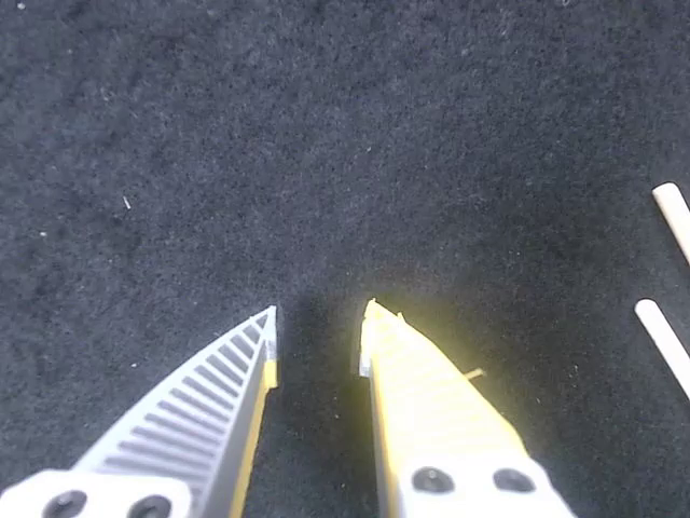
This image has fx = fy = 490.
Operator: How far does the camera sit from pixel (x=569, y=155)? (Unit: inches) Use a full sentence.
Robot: The range from the camera to pixel (x=569, y=155) is 5.5 inches.
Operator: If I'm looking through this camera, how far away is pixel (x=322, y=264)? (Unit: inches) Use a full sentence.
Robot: The estimated depth of pixel (x=322, y=264) from the camera is 5.3 inches.
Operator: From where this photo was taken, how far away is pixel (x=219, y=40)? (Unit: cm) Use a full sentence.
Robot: From the lens, pixel (x=219, y=40) is about 12.9 centimetres away.
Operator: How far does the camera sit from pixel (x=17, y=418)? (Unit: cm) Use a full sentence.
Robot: Pixel (x=17, y=418) sits 12.7 centimetres from the camera.
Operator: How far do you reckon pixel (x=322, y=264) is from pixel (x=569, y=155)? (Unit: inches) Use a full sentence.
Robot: The distance of pixel (x=322, y=264) from pixel (x=569, y=155) is about 3.0 inches.
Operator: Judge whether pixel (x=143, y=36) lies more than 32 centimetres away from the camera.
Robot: No.
